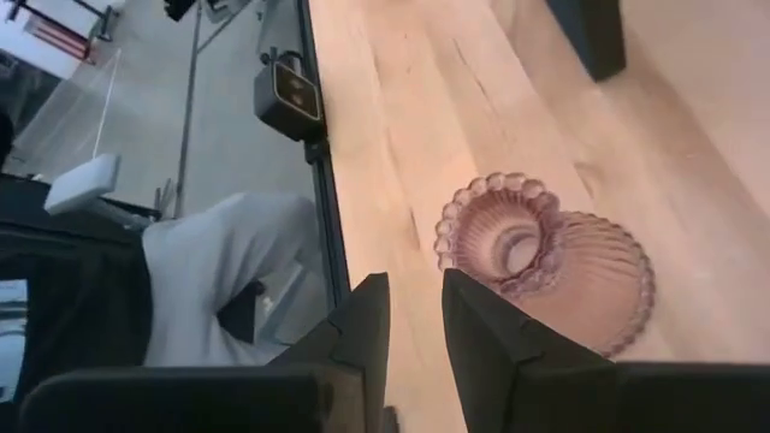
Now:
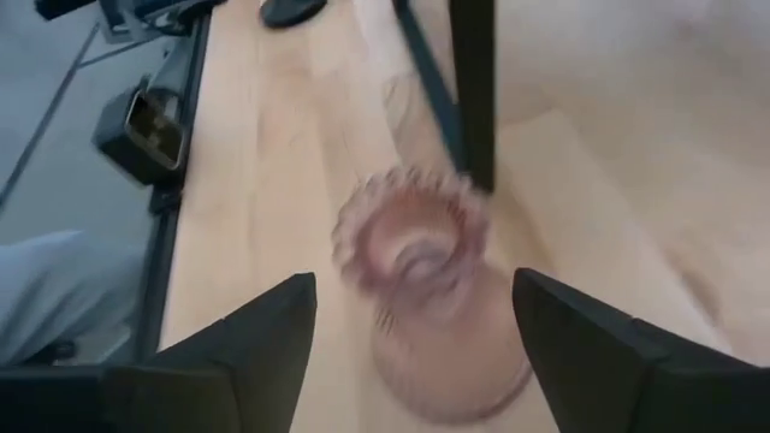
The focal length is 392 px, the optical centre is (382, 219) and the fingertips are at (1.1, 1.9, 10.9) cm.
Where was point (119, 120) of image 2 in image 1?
[270, 91]
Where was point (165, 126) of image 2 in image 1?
[301, 86]
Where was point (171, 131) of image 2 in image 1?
[306, 89]
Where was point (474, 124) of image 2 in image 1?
[595, 7]
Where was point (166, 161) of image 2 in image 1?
[310, 118]
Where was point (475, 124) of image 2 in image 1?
[596, 7]
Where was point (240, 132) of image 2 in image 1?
[360, 73]
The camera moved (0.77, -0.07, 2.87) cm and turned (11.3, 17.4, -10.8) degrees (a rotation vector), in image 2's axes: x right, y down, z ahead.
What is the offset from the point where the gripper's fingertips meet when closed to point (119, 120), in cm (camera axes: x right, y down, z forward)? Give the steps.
Match in image 1: (270, 91)
Lens distortion: small, but the shift is too small to rely on once the turn is undone
Depth ~ 24.4 cm
Right of the camera = (x - centre x) * depth / focal length = (119 - 382) * 24.4 / 392 = -16.4 cm
Down from the camera = (y - centre y) * depth / focal length = (120 - 219) * 24.4 / 392 = -6.2 cm
From the fingertips = (right, down, depth) - fingertips = (-16.4, -6.2, 24.4) - (1.1, 1.9, 10.9) = (-17.5, -8.1, 13.5) cm
Between the fingers? no
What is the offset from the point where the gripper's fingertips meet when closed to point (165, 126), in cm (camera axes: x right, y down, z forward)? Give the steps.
Match in image 1: (301, 86)
Lens distortion: small
With the camera's turn undone = (301, 86) rotated by (-11.3, -17.4, 10.8) degrees = (195, 134)
Shift in x = 195 - 165 = 30 px
Pixels from centre = 195 - 382 = -187 px
Depth = (focal length * move right - pixels from centre * move ahead) / shift = (392 * 0.77 - (-187) * 2.87) / 30 = (301.84 - (-536.69)) / 30 = 838.53 / 30 = 28.0 cm
Right of the camera = (x - centre x) * depth / focal length = (165 - 382) * 28.0 / 392 = -15.5 cm
Down from the camera = (y - centre y) * depth / focal length = (126 - 219) * 28.0 / 392 = -6.6 cm
From the fingertips = (right, down, depth) - fingertips = (-15.5, -6.6, 28.0) - (1.1, 1.9, 10.9) = (-16.6, -8.5, 17.1) cm
Between the fingers? no
